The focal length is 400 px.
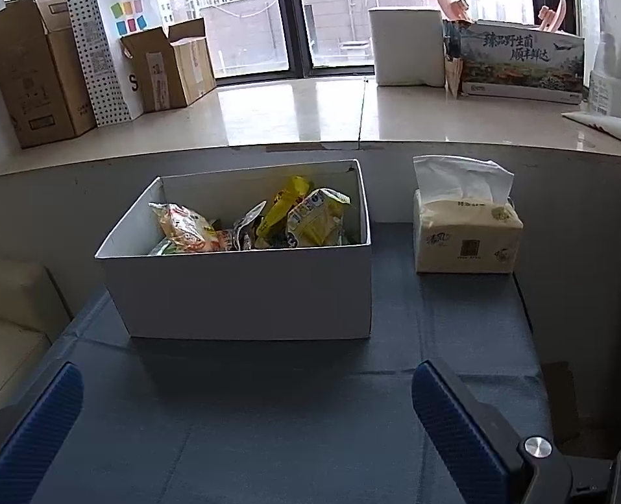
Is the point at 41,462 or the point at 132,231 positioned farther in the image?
the point at 132,231

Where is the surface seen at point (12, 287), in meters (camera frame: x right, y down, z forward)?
(-0.729, 0.091, 0.783)

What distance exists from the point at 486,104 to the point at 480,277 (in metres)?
0.409

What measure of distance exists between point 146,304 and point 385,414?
27.6cm

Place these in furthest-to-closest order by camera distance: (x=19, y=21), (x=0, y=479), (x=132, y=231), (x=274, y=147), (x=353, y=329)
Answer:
(x=19, y=21) → (x=274, y=147) → (x=132, y=231) → (x=353, y=329) → (x=0, y=479)

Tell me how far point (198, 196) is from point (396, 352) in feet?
1.147

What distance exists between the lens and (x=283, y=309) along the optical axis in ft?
1.319

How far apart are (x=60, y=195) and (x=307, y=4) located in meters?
0.803

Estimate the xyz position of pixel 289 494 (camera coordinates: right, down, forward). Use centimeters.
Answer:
(-1.0, 19.8, 28.4)

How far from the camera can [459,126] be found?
0.589 m

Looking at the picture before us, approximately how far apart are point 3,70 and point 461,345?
1.149 metres

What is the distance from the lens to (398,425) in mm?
330

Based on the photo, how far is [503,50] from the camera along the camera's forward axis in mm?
685

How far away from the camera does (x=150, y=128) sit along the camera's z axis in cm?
76.5

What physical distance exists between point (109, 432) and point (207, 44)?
1.016 metres

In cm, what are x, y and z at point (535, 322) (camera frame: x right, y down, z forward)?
(44.1, 13.3, 67.9)

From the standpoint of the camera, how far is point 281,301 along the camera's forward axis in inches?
15.58

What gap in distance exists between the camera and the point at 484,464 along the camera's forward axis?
0.240ft

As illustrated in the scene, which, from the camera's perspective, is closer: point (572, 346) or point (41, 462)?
point (41, 462)

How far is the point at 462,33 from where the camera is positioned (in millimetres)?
685

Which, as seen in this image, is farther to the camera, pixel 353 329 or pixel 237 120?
pixel 237 120

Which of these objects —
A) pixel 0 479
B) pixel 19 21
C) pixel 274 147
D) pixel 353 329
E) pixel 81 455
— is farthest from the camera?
pixel 19 21

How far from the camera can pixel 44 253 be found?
0.818 meters
